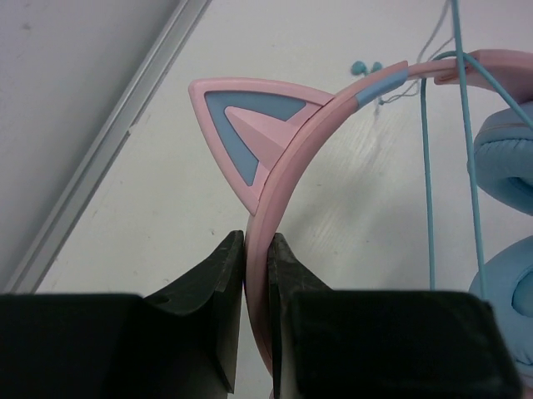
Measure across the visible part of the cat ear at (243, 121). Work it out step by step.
True span ≈ 4.0 cm
Endpoints: (189, 85), (284, 149)
Span in the image = √((284 - 189)² + (149 - 85)²) = 115 px
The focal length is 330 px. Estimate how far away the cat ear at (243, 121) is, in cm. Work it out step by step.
Depth = focal length × true span / span in the image = 330 × 4.0 / 115 = 11.5 cm
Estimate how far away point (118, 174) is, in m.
0.462
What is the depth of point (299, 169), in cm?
12.1
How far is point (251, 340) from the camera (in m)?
0.403
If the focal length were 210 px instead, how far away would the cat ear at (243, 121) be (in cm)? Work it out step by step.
Depth = focal length × true span / span in the image = 210 × 4.0 / 115 = 7.3 cm
